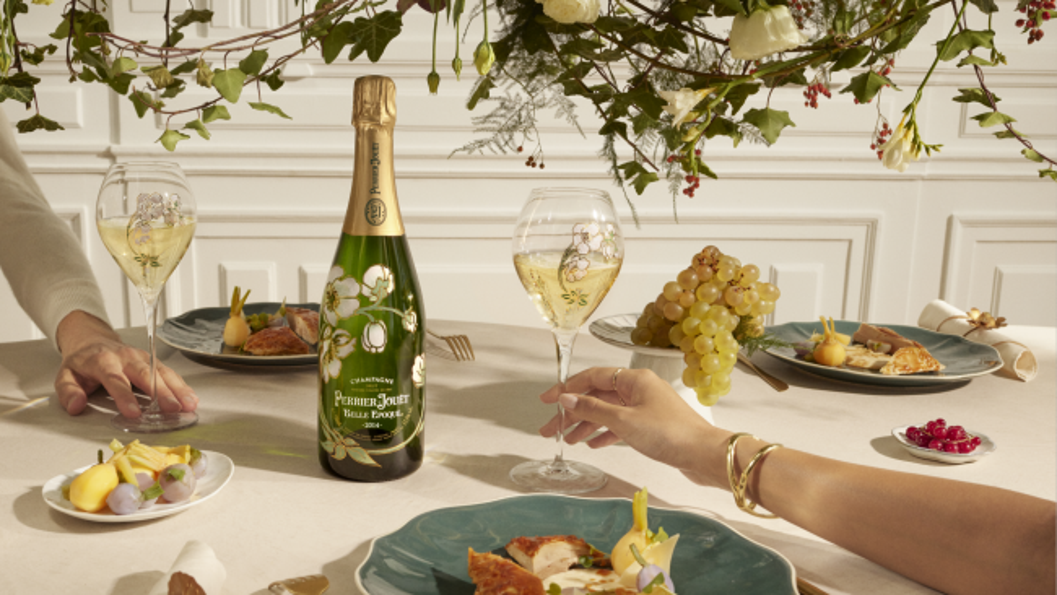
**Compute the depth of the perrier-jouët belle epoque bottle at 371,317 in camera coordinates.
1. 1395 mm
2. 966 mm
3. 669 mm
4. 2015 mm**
2.

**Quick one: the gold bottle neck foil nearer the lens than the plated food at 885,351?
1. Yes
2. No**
1.

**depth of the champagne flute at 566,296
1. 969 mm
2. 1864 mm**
1.

